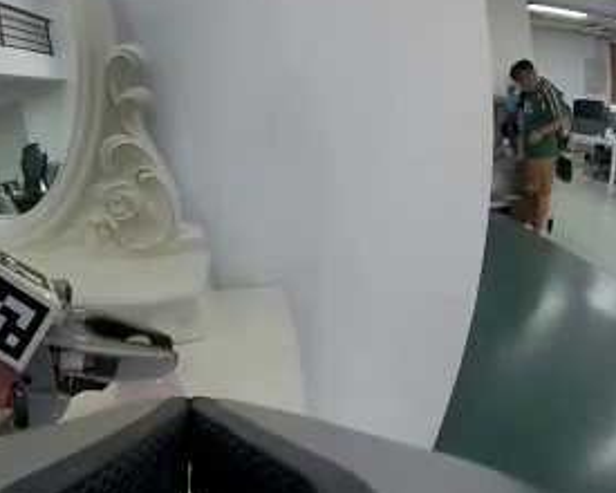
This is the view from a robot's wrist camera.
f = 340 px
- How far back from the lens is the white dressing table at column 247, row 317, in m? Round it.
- 0.54 m
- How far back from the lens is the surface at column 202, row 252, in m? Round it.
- 0.53 m
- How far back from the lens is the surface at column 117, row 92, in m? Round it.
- 0.41 m
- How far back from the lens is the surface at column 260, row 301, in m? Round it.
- 0.59 m
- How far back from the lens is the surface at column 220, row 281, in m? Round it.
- 0.60 m
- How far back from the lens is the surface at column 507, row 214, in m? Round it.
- 3.64 m
